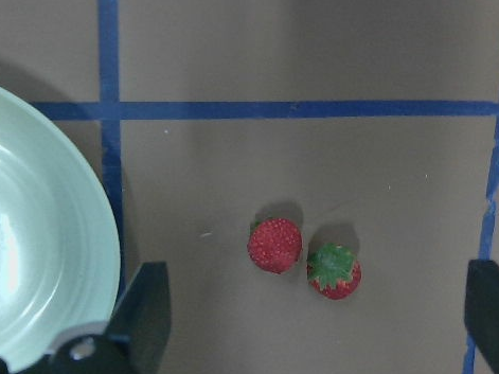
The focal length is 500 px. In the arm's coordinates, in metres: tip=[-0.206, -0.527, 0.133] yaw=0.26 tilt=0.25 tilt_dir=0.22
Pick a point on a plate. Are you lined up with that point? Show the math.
Plate: pixel (25, 242)
Going straight down, the gripper lands at: (248, 174)
Offset right in the picture: about -0.121 m
Offset up in the picture: about -0.027 m
Picture right, in the arm's axes = (cos(yaw), sin(yaw)) = (cos(0.26), sin(0.26)) = (0.966, 0.257)
Picture up, in the arm's axes = (-sin(yaw), cos(yaw)) = (-0.257, 0.966)
Move = offset right * picture right + offset up * picture up = -0.121 * (0.966, 0.257) + (-0.027) * (-0.257, 0.966) = (-0.110, -0.057) m
Target = tip + move = (-0.206, -0.527) + (-0.110, -0.057) = (-0.316, -0.584) m
Distance to move = sqrt((-0.110)^2 + (-0.057)^2) = 0.124 m
Lined up (within 0.02 m)? 0.124 >= 0.02, so no
